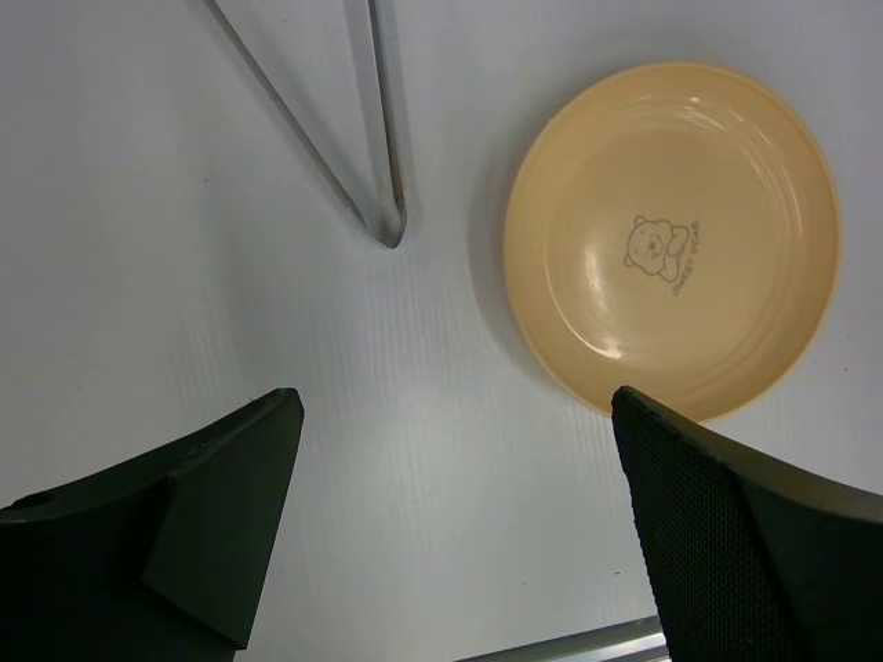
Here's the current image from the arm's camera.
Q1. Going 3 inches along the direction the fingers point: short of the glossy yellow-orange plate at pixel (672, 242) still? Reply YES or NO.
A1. YES

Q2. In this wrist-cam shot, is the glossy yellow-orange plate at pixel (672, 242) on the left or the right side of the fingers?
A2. The glossy yellow-orange plate at pixel (672, 242)? right.

